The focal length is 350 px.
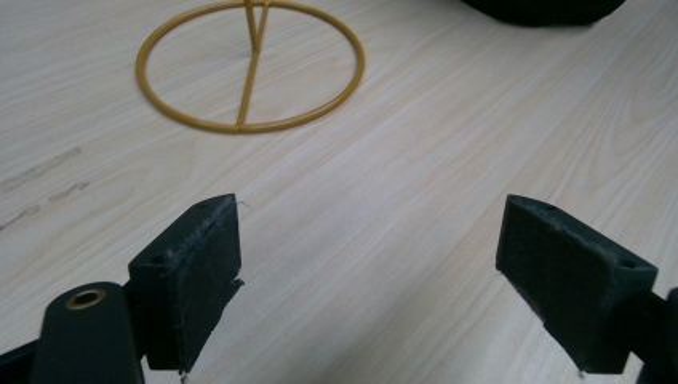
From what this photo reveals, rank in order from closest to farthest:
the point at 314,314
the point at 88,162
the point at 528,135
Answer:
the point at 314,314, the point at 88,162, the point at 528,135

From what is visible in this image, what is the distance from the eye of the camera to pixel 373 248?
0.17 metres

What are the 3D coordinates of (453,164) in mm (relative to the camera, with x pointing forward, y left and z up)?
(207, -68, 17)

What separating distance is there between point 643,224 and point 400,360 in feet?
0.52

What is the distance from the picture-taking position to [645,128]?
0.779ft

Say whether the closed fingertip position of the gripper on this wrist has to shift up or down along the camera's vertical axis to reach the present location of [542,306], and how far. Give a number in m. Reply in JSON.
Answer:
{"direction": "down", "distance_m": 0.019}

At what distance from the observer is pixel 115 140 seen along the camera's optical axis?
0.20m

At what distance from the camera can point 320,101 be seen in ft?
0.76

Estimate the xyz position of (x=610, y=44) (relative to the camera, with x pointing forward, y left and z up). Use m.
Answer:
(0.300, -0.236, 0.129)

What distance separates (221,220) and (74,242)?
125 millimetres

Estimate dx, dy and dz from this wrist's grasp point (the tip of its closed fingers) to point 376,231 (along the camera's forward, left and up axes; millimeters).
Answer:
(64, -9, -12)

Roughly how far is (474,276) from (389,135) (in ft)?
0.32

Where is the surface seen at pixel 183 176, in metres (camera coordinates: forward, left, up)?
(0.189, 0.085, 0.008)

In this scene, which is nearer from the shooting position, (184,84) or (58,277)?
(58,277)

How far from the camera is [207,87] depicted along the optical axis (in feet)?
0.77

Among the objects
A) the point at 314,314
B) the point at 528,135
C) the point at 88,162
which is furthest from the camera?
the point at 528,135

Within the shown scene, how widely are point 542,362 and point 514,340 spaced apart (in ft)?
0.04

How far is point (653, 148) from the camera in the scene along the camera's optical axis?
0.743 ft

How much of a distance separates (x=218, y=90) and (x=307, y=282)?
0.488ft

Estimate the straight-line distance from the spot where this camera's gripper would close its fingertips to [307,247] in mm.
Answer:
65

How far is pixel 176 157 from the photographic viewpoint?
19.7 cm

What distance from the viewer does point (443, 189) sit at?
0.642 feet

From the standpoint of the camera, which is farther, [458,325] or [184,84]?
[184,84]

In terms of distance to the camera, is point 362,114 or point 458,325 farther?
point 362,114

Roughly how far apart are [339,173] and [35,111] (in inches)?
7.49

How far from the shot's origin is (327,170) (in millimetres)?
198

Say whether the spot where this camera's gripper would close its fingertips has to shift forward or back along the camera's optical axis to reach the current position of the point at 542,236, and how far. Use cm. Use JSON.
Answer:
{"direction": "back", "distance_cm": 3.3}
